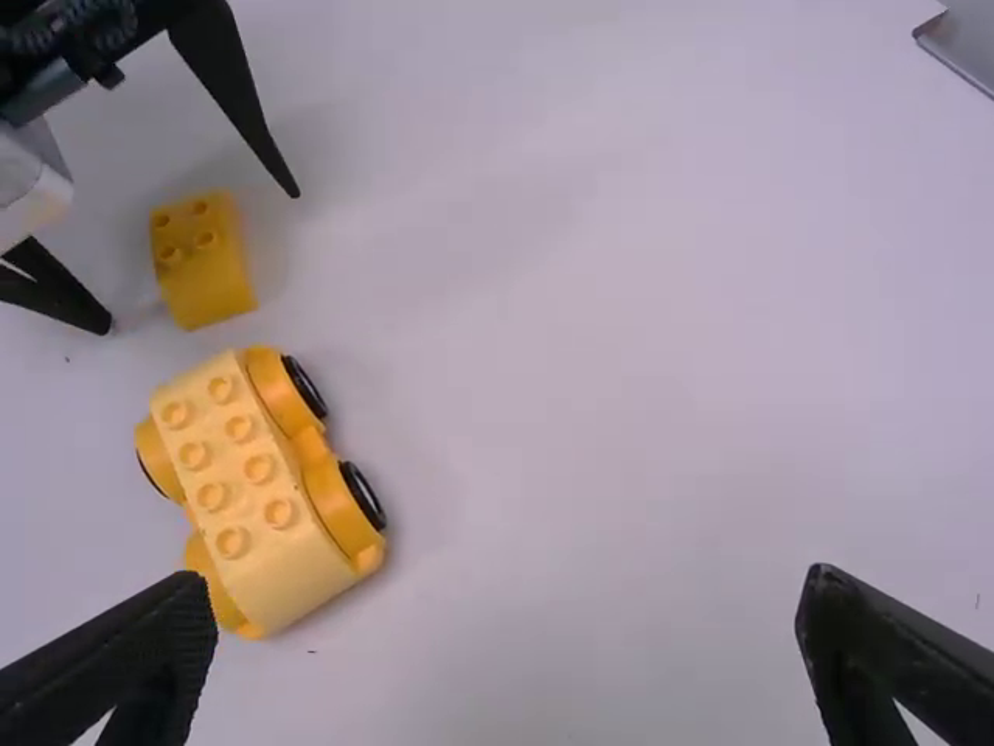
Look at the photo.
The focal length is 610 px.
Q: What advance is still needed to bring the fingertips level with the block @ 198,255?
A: 17 cm.
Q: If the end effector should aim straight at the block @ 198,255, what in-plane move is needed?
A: Left 12 cm / up 1 cm.
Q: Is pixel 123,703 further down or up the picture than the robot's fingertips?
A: Down.
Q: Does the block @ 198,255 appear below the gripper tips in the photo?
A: No.
